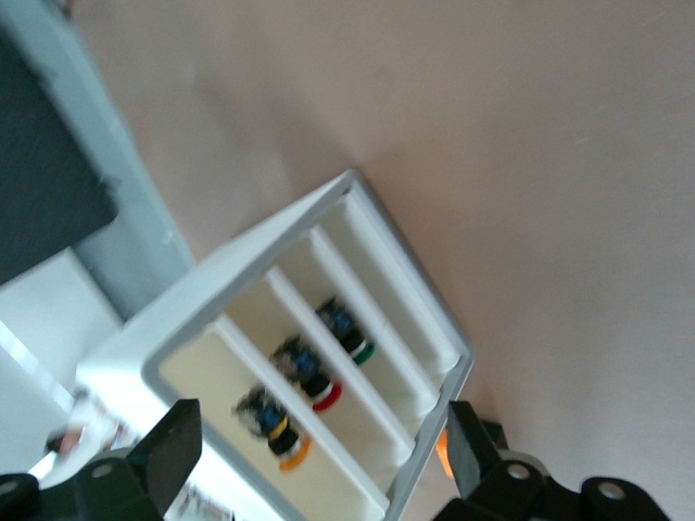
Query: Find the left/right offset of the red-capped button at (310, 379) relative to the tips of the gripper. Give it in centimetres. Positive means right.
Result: -3.2
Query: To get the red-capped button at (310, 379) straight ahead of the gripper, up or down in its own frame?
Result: down
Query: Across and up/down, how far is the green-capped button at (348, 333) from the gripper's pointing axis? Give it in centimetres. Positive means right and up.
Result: [+0.6, -4.3]
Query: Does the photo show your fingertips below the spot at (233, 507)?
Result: No.
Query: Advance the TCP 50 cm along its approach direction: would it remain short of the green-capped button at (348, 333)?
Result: No.
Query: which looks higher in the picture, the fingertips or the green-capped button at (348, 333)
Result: The green-capped button at (348, 333).
